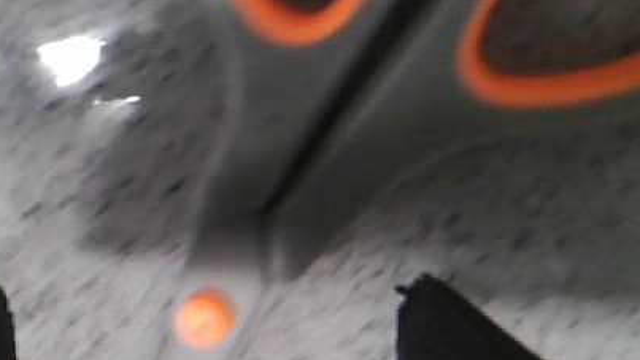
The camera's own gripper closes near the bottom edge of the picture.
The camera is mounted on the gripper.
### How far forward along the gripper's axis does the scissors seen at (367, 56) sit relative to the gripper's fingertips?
Approx. 23 mm.

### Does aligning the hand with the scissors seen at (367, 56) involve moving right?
Yep.

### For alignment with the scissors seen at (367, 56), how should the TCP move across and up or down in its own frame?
24 mm to the right, then 39 mm up.

